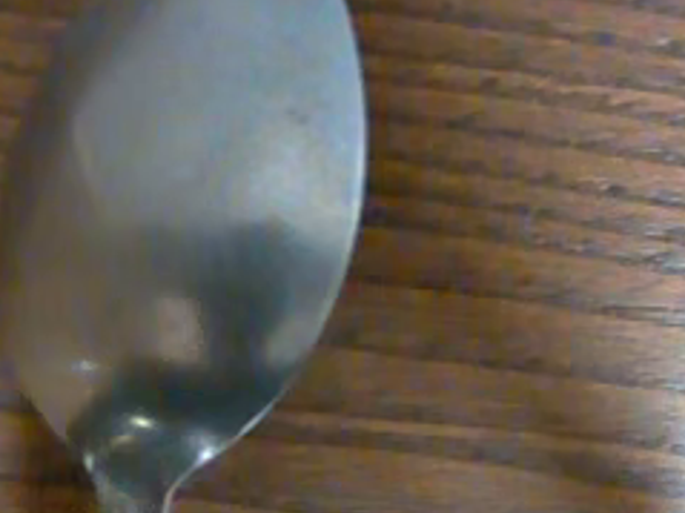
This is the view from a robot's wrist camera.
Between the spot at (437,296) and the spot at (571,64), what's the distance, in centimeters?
2.3
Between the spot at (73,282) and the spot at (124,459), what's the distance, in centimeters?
1.4
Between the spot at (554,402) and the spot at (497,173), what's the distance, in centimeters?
2.2
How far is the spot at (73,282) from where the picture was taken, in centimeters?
7.0
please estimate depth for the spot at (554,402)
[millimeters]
86
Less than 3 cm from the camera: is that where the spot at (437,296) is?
no
